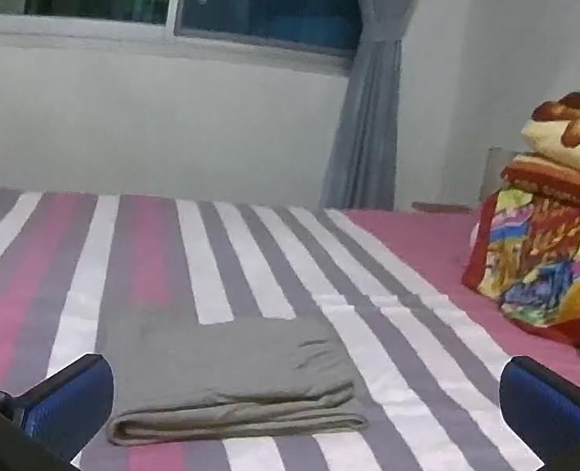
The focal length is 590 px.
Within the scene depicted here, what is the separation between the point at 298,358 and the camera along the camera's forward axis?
69.6 centimetres

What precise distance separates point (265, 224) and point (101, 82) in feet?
3.518

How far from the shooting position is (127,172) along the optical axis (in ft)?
7.231

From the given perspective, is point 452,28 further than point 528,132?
Yes

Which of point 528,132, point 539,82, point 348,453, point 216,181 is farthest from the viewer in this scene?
point 216,181

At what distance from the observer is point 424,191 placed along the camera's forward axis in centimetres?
259.0

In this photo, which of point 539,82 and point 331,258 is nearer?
point 331,258

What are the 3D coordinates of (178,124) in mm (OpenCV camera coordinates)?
(-429, -424, 2229)

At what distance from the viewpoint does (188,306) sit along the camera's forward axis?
0.923 m

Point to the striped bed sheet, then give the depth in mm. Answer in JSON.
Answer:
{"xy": [8, 305], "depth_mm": 825}

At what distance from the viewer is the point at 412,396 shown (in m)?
0.740

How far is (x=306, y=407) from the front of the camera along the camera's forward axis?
63.5cm

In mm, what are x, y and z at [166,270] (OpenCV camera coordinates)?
(-226, 65, 1068)

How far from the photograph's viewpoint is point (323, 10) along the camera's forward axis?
232.6 centimetres

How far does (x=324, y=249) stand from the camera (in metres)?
1.317

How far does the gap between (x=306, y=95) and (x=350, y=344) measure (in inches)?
65.24

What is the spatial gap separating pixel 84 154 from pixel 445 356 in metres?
1.698

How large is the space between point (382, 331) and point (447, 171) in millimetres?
1785
